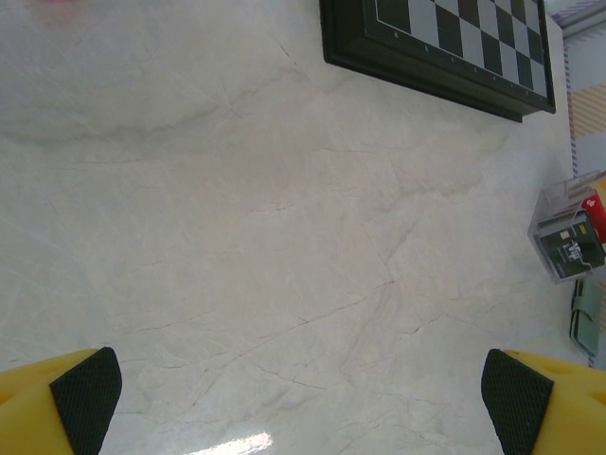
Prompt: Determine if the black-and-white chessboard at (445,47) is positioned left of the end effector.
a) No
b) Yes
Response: a) No

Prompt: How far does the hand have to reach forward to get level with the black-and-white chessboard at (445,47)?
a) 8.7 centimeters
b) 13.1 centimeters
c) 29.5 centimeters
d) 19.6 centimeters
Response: c) 29.5 centimeters

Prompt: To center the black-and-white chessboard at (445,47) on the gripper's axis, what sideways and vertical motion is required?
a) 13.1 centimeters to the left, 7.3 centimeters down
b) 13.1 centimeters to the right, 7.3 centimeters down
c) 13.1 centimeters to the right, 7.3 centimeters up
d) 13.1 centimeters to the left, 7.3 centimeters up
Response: c) 13.1 centimeters to the right, 7.3 centimeters up

